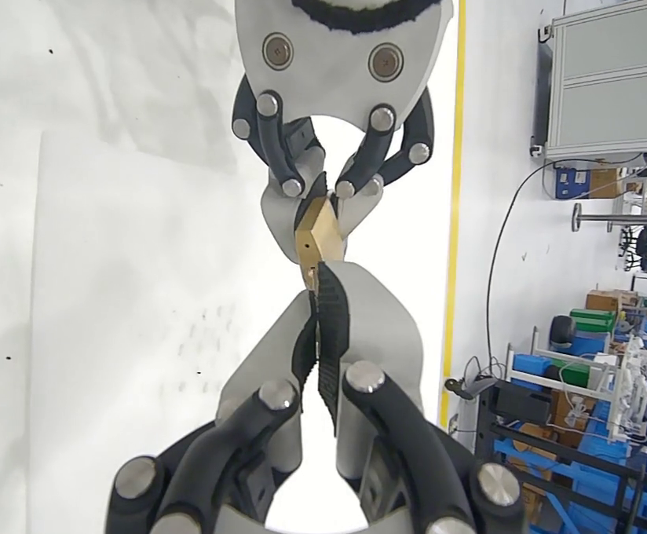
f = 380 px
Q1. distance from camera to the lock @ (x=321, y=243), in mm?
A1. 166

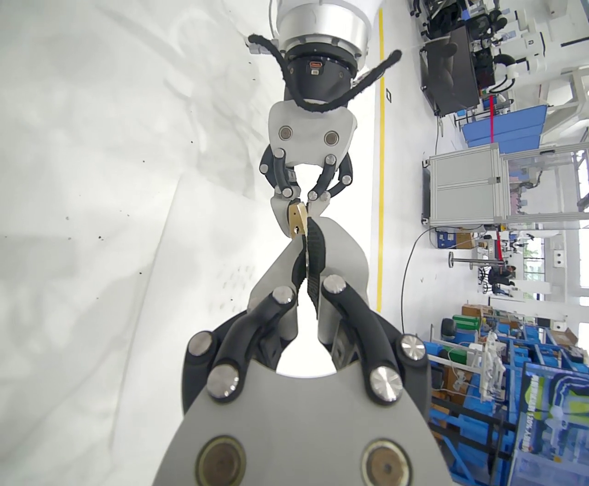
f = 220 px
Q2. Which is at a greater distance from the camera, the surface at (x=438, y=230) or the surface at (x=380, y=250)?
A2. surface at (x=438, y=230)

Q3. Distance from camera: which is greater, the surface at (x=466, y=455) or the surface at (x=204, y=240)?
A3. surface at (x=466, y=455)

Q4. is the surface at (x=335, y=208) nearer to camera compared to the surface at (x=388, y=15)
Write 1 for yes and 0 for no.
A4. 1

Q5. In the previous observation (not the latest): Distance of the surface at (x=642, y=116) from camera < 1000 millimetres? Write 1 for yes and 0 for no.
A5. 0

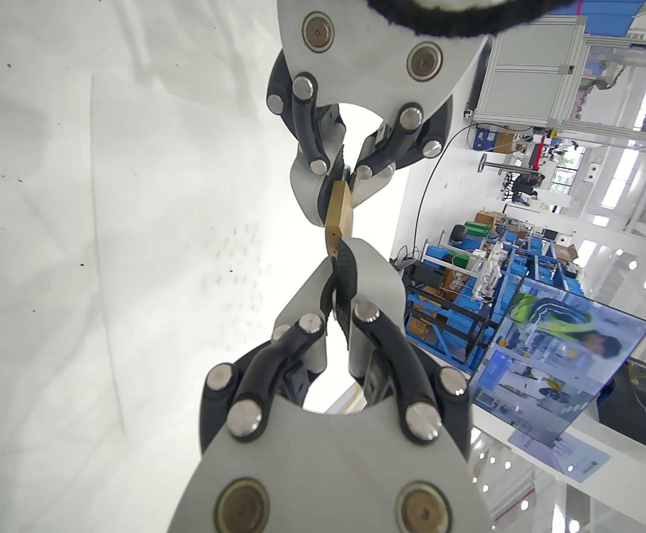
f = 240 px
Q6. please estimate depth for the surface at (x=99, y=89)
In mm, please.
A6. 122

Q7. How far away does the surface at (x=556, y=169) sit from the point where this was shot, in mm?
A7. 5204

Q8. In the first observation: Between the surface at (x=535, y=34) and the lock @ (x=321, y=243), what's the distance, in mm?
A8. 3420

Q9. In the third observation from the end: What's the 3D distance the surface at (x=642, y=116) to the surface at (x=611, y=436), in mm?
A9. 2034

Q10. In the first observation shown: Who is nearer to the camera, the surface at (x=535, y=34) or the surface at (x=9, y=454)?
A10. surface at (x=9, y=454)

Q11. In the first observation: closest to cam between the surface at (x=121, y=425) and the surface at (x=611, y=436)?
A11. surface at (x=121, y=425)

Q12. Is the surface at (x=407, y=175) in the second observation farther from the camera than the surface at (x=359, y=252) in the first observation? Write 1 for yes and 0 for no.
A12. 1

